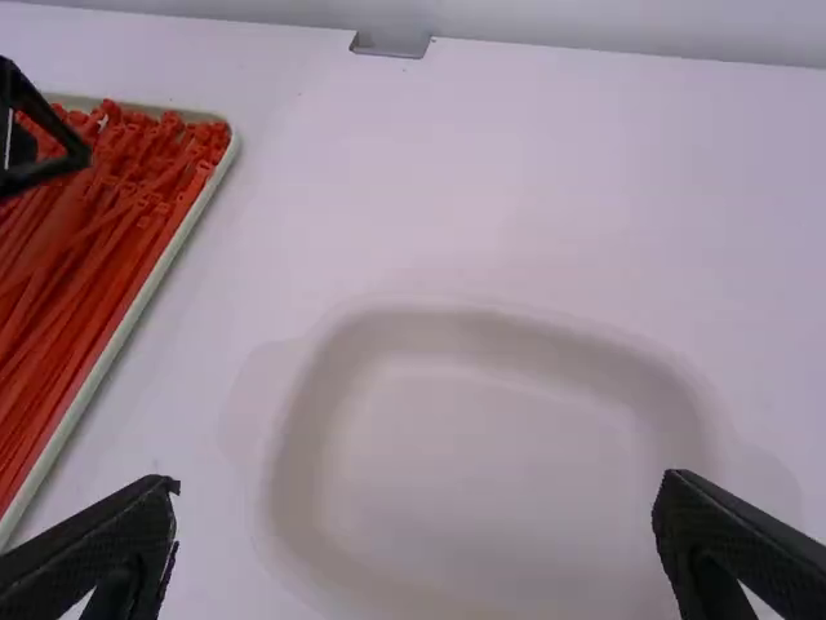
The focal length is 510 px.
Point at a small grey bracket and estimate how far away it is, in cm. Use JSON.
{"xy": [371, 44], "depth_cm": 42.9}
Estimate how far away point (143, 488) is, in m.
0.087
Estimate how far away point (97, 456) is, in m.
0.266
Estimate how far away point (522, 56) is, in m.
0.399
